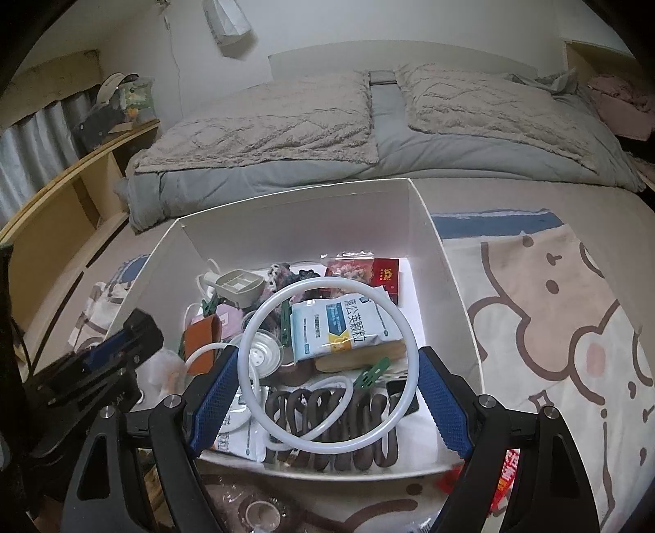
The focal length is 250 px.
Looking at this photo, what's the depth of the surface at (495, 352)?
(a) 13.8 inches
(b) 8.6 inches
(b)
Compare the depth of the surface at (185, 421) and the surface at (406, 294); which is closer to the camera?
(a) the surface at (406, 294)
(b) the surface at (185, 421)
(b)
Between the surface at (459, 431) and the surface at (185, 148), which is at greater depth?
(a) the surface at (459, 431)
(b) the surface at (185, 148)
(b)
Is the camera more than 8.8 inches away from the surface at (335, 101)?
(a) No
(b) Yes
(b)
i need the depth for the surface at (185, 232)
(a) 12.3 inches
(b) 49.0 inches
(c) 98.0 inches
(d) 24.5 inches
(a)
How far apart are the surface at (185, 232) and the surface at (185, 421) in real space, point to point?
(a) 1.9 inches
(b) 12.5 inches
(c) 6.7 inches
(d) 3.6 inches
(b)
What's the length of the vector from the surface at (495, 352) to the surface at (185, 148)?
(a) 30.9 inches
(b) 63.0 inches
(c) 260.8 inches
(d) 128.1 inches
(a)
